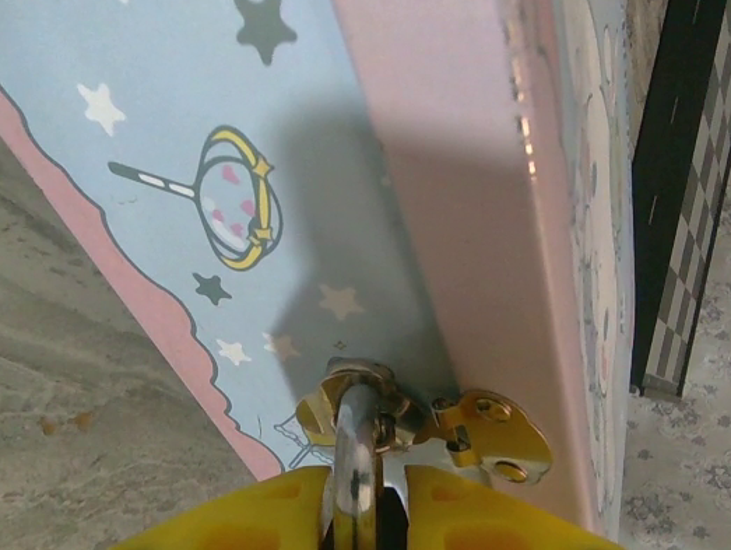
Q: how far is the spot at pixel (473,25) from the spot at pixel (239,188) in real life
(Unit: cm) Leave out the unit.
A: 3.5
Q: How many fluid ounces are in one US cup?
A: 8 fluid ounces
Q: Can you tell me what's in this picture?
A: A close-up shows yellow gripper fingers by a curved silver metal loop at the gold-coloured clasp of a blue and pink box printed with stars and a wand-like design, with a grey streaked surface to the left and a checkered strip to the right.
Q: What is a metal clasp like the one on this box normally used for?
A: Keeping a lid closed
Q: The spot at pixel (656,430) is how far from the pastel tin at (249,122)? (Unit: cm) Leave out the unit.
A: 65.5
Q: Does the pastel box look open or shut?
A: Shut
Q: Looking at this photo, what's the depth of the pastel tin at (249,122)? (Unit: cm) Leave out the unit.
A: 6.3
